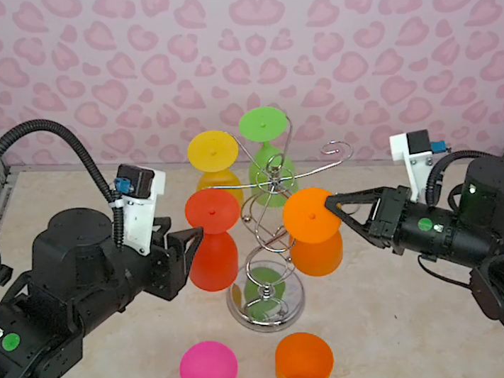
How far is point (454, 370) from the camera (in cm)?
92.1
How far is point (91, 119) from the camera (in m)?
1.161
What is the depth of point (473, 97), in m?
1.129
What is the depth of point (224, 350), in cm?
76.7
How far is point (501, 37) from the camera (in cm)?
102.3
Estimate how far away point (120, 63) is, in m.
1.056
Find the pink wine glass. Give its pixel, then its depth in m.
(208, 369), 0.827 m
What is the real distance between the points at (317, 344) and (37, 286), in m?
0.441
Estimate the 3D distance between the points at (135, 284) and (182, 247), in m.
0.066
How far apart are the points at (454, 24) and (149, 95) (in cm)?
61.4
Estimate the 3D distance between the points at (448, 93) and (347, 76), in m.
0.224
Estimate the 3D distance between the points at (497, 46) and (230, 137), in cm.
61.4
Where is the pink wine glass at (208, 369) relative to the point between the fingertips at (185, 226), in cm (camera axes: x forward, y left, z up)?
16.3, -2.4, -22.8
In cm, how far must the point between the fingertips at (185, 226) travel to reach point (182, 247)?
8.3
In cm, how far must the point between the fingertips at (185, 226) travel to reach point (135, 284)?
13.1
